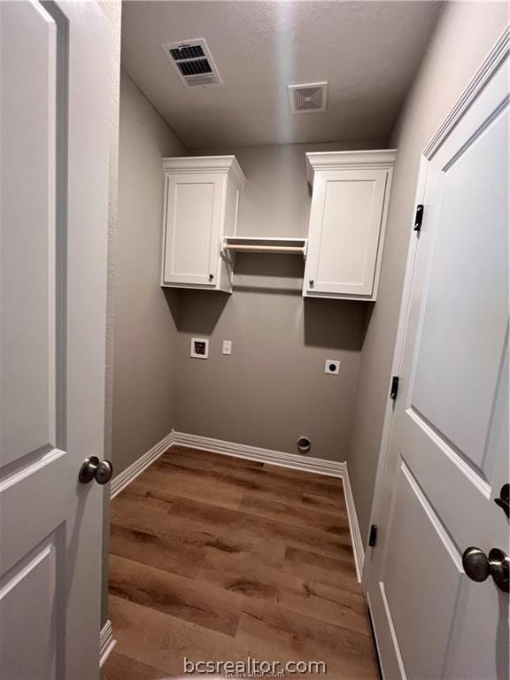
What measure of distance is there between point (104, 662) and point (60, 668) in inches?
20.9

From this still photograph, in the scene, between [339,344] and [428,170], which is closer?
[428,170]

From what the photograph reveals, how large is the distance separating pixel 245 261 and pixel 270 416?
1.43 metres

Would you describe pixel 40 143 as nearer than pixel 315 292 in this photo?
Yes

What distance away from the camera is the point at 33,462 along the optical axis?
555mm

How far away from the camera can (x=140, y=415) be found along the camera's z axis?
2172 millimetres

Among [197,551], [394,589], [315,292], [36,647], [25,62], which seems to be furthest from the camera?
[315,292]

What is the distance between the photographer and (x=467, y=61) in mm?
864

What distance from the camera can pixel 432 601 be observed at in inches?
29.5

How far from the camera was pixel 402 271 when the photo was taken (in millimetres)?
1299

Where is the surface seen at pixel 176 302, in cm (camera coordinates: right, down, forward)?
(-73, -35, 251)

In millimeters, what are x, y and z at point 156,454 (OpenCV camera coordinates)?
(-895, 1039, 2422)

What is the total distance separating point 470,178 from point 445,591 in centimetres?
113

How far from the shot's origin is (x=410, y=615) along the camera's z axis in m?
0.87

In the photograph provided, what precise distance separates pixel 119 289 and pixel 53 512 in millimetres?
1438

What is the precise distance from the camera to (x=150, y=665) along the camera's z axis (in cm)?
104

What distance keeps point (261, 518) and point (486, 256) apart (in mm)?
1907

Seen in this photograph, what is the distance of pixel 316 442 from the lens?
239 centimetres

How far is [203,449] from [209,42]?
2.90m

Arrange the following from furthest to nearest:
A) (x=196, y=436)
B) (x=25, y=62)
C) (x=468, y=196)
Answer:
(x=196, y=436) > (x=468, y=196) > (x=25, y=62)

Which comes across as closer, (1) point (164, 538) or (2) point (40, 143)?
(2) point (40, 143)

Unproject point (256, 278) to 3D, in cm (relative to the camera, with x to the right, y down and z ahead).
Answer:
(1, -55, 238)

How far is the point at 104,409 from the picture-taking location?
0.85 metres
